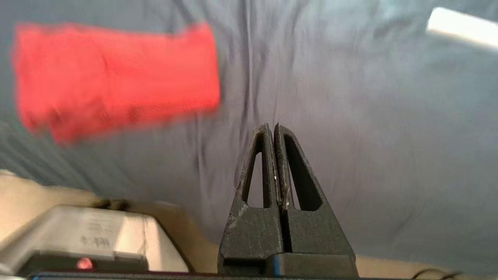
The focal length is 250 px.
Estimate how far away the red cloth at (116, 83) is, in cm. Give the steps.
Actual span: about 28.7 cm
Endpoints: (17, 83), (218, 83)
Apparent span = 218 - 17 = 201 px
Distance from the camera = focal length * actual span / apparent span = 250 * 28.7 / 201 = 35.7 cm
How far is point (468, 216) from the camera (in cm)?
35.5
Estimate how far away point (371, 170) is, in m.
0.364
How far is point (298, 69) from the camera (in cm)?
44.2
